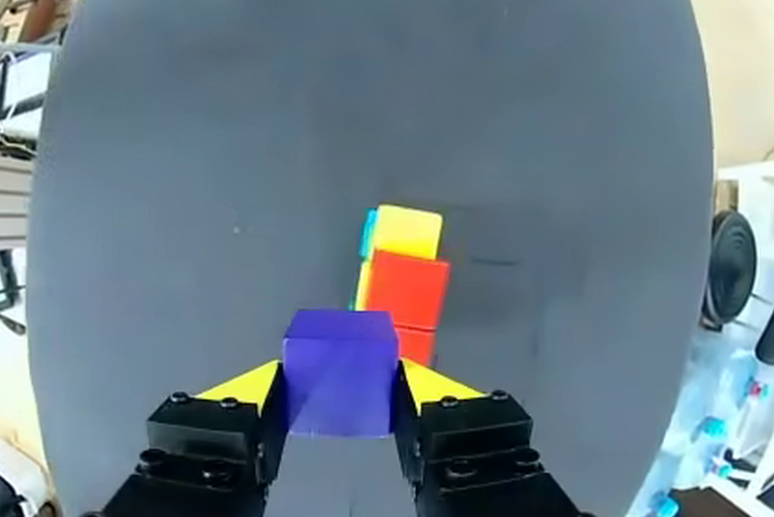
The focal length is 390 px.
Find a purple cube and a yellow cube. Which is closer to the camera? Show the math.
Purple cube: pixel (339, 357), depth ≈ 8.9 cm
Yellow cube: pixel (409, 232), depth ≈ 18.6 cm
Compare the depths: 8.9 < 18.6
Closer to the camera: purple cube
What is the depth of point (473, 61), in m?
0.273
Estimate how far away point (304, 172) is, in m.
0.274
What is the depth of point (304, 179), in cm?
27.4
